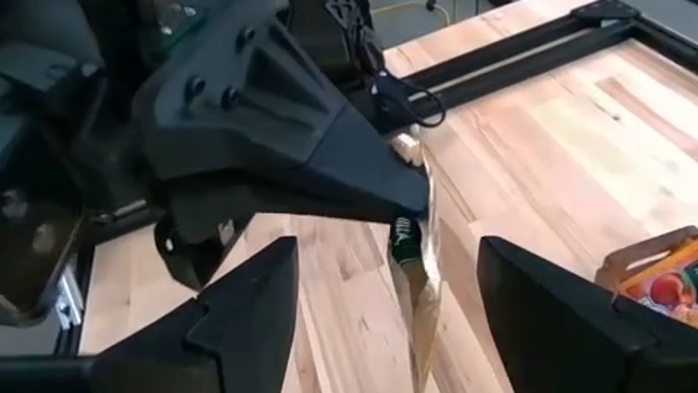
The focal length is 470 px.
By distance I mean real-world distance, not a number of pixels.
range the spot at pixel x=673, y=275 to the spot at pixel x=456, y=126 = 28.9 cm
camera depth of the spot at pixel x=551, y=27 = 62.0 cm
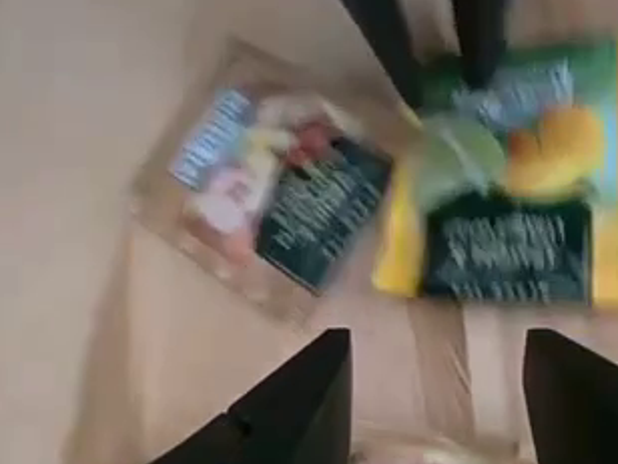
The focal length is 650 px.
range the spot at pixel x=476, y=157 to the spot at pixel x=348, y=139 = 3.9 cm
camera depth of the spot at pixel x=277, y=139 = 20.2 cm
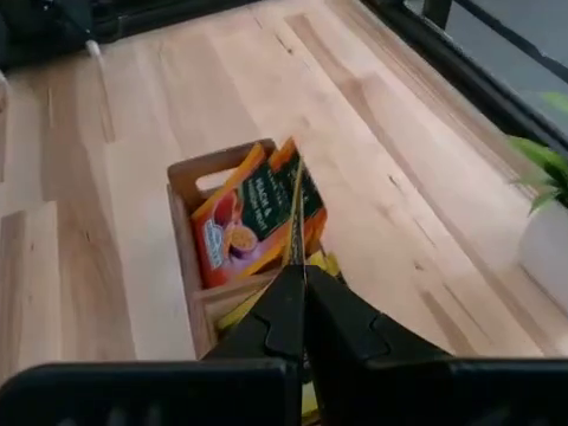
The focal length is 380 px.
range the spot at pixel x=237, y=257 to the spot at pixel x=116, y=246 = 11.4 cm
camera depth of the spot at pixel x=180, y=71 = 39.6 cm
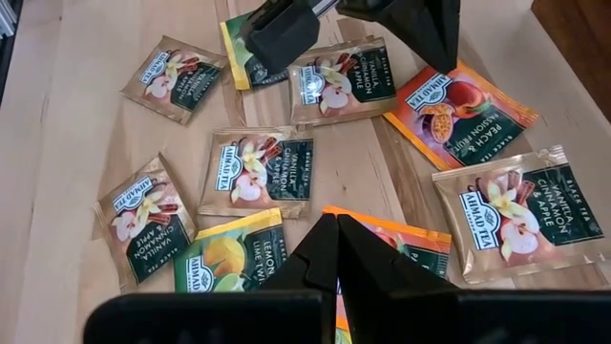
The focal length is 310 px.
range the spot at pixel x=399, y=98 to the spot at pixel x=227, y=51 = 14.7 cm
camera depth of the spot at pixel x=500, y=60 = 21.5 cm
